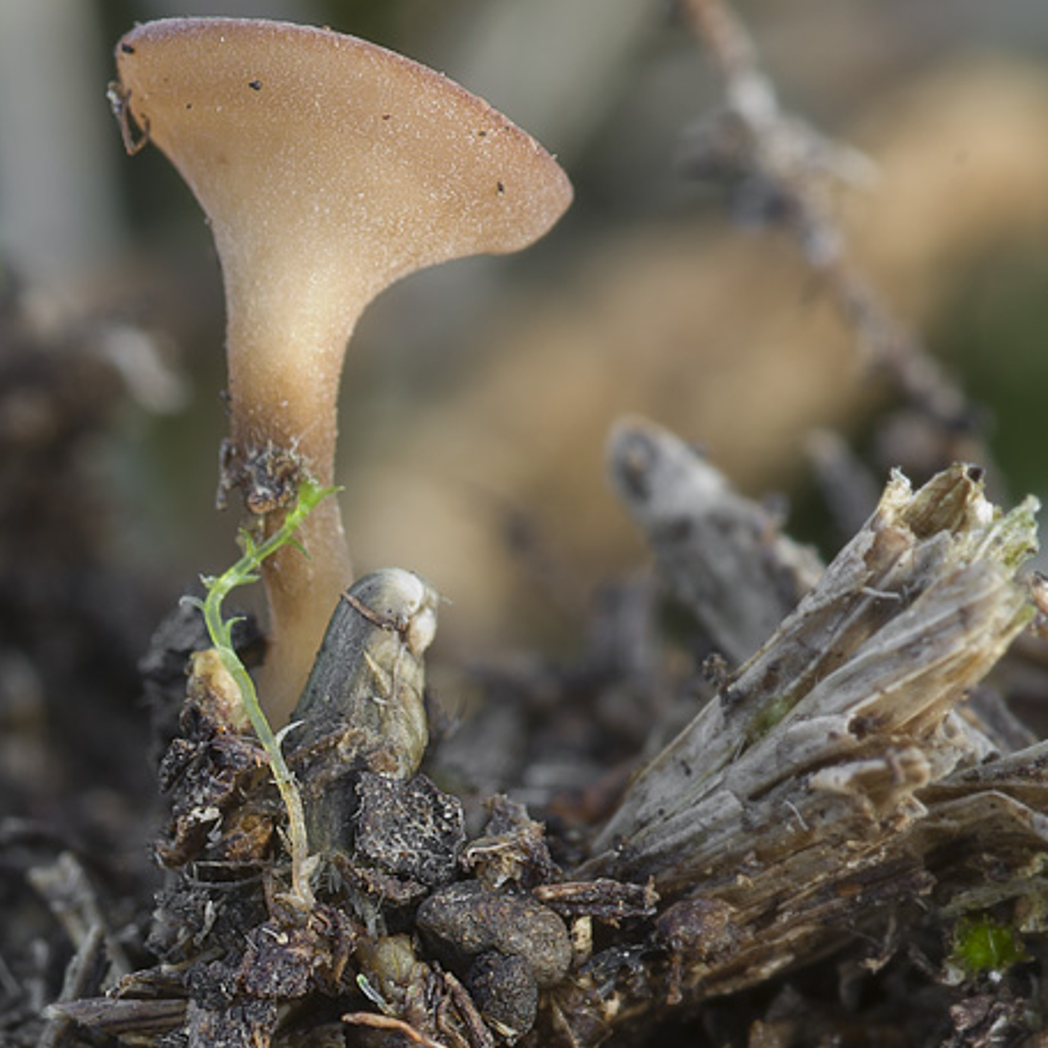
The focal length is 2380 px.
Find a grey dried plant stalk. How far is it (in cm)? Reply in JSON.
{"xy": [846, 745], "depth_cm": 4.0}
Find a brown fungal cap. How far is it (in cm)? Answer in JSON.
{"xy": [321, 240], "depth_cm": 4.3}
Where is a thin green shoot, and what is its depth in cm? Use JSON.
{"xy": [242, 676], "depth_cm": 4.2}
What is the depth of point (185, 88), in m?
0.041
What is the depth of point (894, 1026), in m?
0.045
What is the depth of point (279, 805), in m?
0.042
